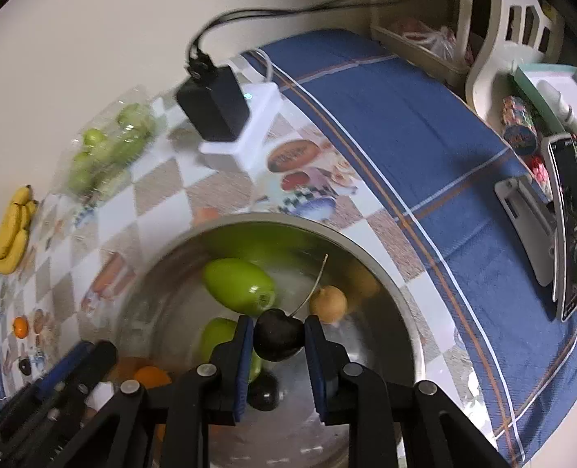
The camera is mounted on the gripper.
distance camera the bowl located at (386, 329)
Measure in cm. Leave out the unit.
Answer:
14.5
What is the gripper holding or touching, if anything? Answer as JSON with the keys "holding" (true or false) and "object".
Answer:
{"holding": true, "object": "dark round fruit with a thin stem"}
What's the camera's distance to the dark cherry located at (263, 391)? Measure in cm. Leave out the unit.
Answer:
13.9
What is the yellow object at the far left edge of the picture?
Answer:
It looks like a bunch of bananas.
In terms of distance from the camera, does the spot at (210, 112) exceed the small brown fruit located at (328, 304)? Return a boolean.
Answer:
True
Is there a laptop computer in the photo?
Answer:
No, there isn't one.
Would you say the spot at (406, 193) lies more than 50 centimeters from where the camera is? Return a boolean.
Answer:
False
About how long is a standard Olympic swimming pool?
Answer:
50 metres
